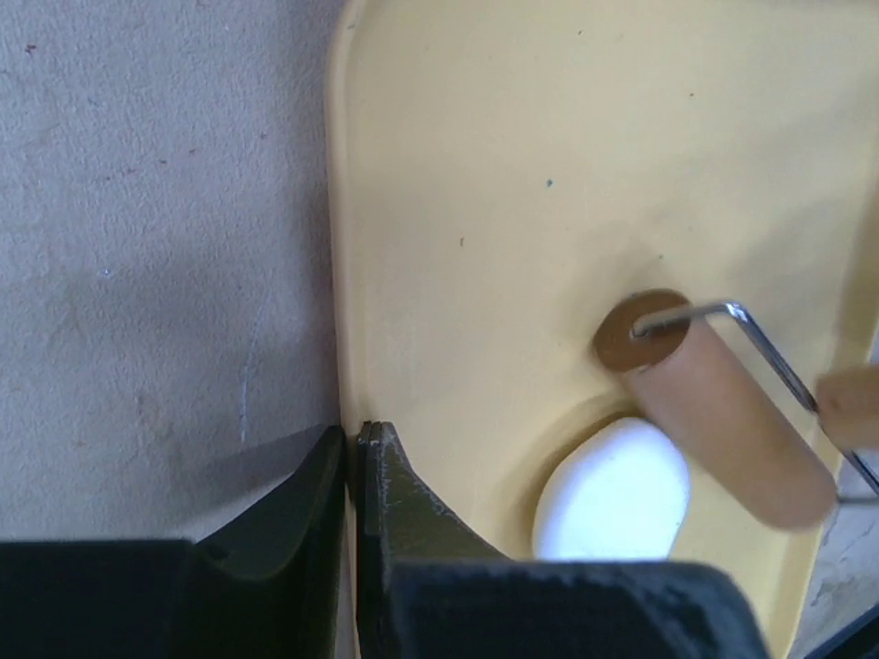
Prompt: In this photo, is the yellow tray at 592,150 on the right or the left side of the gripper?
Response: right

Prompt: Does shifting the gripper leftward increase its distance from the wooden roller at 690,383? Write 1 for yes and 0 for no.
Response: 1

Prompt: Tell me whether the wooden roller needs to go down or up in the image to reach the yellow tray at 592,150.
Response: up

